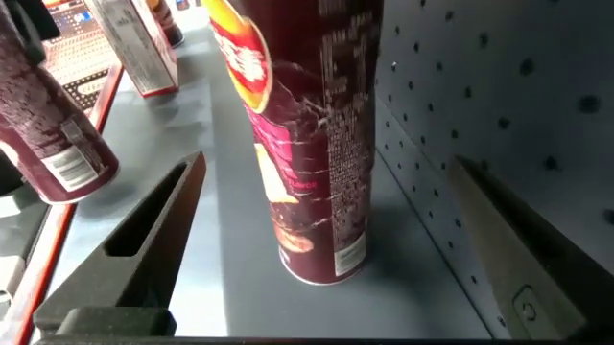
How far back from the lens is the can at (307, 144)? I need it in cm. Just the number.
12.5
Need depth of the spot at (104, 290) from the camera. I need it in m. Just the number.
0.068
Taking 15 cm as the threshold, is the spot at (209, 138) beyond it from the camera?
yes
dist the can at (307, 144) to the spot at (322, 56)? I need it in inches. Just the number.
1.4
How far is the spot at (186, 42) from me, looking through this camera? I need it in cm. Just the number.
54.7
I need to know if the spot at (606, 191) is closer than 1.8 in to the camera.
no
